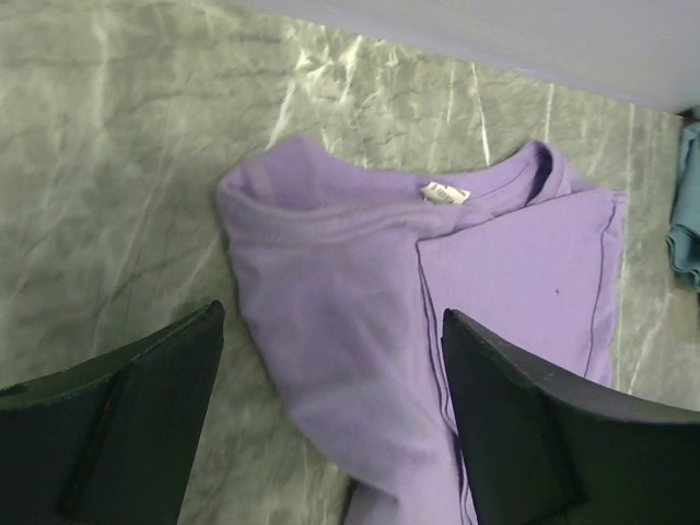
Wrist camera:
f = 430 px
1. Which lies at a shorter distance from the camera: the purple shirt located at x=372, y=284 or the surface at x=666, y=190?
purple shirt located at x=372, y=284
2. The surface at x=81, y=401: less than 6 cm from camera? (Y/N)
N.
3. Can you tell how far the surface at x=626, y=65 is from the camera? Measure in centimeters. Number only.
29.8
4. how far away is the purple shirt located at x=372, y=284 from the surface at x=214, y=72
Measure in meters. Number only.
0.104
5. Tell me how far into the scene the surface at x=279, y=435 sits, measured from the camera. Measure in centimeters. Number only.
17.3
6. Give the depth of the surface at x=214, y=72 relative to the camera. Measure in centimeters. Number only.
15.7
